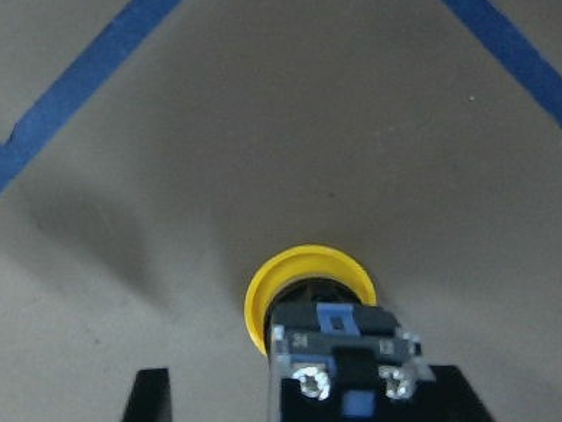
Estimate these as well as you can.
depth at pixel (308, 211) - 20.8 cm
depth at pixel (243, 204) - 20.6 cm
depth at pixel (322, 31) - 19.2 cm
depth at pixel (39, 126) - 19.5 cm
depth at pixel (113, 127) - 19.7 cm
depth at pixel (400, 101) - 20.0 cm
